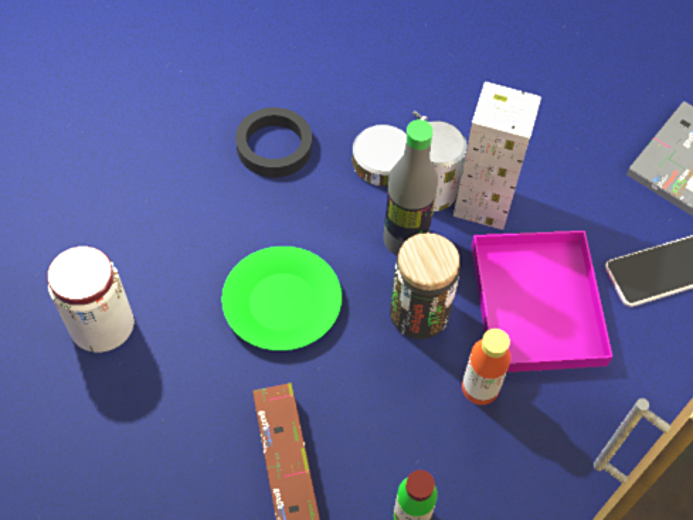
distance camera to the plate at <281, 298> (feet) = 4.1
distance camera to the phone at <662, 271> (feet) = 4.2
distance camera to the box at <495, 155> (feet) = 3.9
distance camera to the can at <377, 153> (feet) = 4.4
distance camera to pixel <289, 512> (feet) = 3.5
